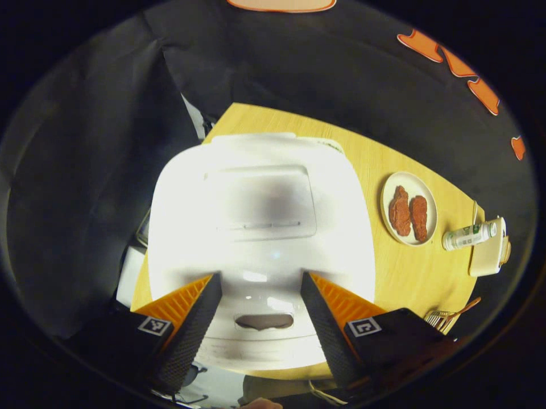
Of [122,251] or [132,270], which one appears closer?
[122,251]

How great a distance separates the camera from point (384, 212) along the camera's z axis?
35.0 centimetres

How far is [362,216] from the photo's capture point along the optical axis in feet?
0.56

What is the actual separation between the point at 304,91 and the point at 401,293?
0.68 m

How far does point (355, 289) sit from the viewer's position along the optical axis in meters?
0.15

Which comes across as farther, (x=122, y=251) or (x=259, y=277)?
(x=122, y=251)

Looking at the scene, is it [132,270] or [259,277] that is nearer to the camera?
[259,277]

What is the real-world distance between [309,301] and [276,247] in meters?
0.06

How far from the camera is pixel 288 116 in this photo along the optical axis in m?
0.48

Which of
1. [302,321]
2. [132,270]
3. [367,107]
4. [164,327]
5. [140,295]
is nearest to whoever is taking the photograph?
[164,327]

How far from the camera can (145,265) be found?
1.067ft

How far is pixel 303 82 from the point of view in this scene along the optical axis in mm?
415

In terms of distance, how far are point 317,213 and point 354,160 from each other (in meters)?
0.34

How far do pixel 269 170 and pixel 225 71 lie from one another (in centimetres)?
64.5

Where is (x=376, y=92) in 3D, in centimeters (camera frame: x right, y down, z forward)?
(28.0, -33.4, 33.2)

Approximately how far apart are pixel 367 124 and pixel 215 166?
0.52 meters

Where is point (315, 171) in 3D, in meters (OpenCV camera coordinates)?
(0.046, -0.039, 0.186)

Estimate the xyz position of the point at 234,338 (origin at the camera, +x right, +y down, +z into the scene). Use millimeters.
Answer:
(-35, 150, 129)

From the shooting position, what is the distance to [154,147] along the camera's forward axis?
63.7 centimetres

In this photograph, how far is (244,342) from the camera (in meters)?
0.13

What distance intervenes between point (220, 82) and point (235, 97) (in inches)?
4.26

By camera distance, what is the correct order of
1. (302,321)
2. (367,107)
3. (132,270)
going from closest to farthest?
(302,321) → (367,107) → (132,270)

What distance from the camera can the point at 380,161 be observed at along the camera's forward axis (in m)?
0.43
